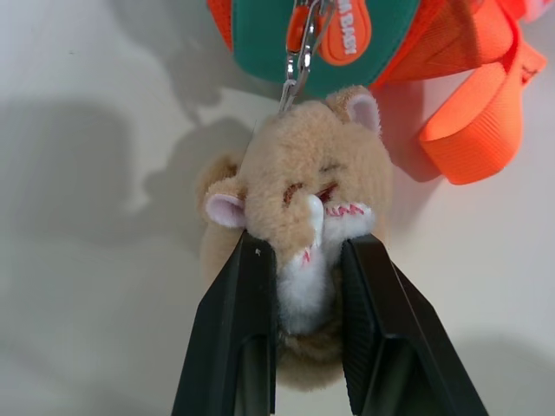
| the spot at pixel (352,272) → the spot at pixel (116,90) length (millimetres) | 153 |
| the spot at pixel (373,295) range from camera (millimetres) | 67 |
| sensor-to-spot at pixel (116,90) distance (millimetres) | 169 |
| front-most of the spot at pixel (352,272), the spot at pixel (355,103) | spot at pixel (352,272) |
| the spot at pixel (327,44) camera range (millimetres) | 105 |
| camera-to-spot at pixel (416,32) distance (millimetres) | 110 |
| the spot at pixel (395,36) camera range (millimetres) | 109 |
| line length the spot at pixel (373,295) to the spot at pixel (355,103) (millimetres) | 56 |
